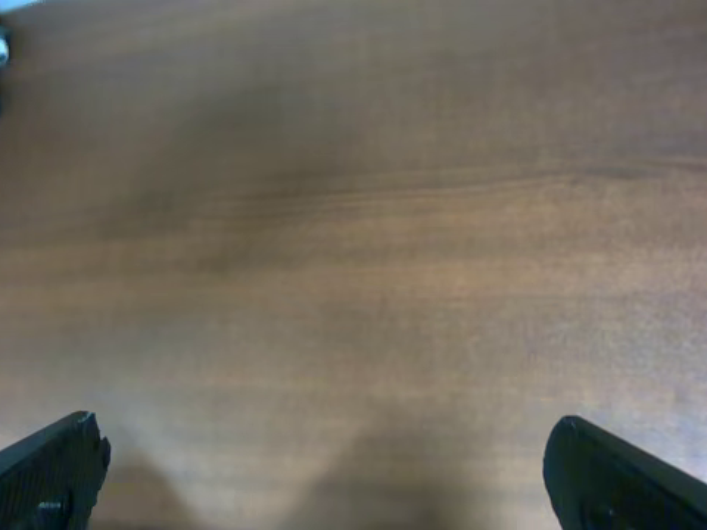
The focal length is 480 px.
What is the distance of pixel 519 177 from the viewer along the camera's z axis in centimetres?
43.9

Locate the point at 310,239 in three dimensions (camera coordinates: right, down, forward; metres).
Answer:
(-0.044, -0.026, 0.473)

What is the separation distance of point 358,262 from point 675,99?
1.011 ft

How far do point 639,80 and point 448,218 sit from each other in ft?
0.69

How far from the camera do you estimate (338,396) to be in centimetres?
41.8

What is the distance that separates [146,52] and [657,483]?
2.345 feet

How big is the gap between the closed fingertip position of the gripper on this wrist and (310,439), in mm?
340

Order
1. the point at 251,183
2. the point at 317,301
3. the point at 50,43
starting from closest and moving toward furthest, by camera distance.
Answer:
the point at 317,301 < the point at 251,183 < the point at 50,43

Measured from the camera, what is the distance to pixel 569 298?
1.303 ft

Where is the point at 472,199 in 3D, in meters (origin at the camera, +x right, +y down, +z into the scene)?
(0.107, -0.060, 0.444)

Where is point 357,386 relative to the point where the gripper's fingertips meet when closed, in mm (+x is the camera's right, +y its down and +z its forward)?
(9, 71, 322)

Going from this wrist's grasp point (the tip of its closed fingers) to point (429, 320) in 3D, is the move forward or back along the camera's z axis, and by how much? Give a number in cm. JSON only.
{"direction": "forward", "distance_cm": 32.4}

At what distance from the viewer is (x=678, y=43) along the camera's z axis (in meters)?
0.44

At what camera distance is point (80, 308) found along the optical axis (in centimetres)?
51.8

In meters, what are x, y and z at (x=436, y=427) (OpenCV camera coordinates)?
(0.067, 0.132, 0.392)

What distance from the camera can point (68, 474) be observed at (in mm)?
80

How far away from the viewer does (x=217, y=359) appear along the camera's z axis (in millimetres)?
457

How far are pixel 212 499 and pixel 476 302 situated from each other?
0.951ft

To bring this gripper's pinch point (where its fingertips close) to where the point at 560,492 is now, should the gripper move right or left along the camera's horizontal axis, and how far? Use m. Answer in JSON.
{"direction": "right", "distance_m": 0.045}

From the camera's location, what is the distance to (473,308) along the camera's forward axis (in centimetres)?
41.3

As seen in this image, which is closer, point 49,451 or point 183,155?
point 49,451

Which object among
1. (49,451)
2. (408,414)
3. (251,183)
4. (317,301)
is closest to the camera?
(49,451)

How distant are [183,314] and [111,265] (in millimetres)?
119

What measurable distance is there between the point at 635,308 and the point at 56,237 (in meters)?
0.61

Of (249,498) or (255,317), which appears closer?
(249,498)

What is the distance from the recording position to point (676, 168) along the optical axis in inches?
16.06

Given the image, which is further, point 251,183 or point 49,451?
point 251,183
